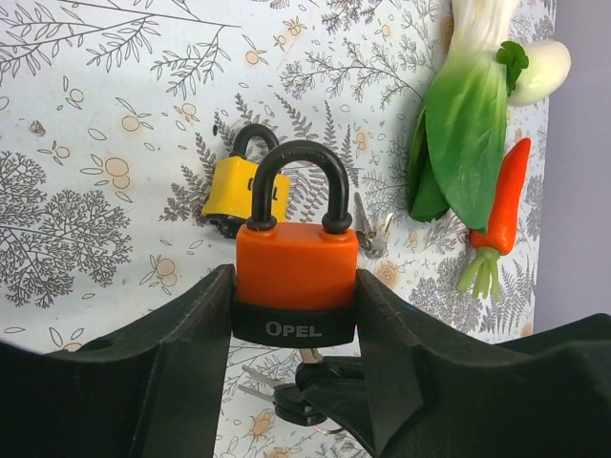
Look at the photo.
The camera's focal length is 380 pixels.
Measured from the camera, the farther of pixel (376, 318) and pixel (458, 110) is pixel (458, 110).
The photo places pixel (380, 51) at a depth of 30 centimeters.
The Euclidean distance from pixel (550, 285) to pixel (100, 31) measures 61 centimeters.
